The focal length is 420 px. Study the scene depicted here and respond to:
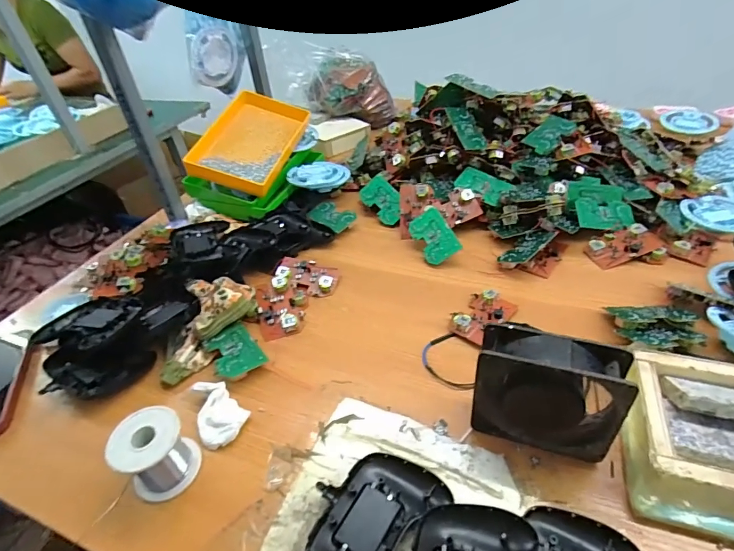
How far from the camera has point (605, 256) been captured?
613mm

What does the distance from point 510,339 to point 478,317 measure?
162 millimetres

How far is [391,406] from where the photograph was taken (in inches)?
17.73

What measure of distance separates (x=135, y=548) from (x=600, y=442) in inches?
16.54

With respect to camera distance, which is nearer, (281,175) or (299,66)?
(281,175)

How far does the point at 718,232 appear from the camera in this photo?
64.4cm

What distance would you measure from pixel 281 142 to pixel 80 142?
2.248 ft

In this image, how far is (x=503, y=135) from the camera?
0.777 m

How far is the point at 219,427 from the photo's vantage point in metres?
0.432

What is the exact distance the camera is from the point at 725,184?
0.719 meters

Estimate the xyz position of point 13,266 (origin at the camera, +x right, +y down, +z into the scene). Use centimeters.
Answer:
(-112.9, -3.0, 132.4)

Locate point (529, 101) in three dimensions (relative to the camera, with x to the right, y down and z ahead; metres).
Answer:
(0.327, -0.349, 0.834)

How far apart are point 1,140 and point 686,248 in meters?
1.790

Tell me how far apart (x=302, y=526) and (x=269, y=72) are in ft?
3.182

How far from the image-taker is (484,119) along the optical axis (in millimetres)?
770

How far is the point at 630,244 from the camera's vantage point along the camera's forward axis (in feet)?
1.996

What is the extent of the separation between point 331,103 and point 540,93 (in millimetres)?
466

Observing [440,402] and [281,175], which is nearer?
[440,402]

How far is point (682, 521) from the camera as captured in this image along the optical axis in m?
0.337

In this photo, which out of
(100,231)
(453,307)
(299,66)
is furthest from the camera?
(100,231)

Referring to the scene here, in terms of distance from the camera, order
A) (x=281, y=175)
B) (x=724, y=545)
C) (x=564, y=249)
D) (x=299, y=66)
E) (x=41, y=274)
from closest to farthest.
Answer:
(x=724, y=545), (x=564, y=249), (x=281, y=175), (x=299, y=66), (x=41, y=274)

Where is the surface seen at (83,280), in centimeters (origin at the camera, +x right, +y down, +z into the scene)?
(-45.9, 0.8, 67.2)

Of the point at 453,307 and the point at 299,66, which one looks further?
the point at 299,66
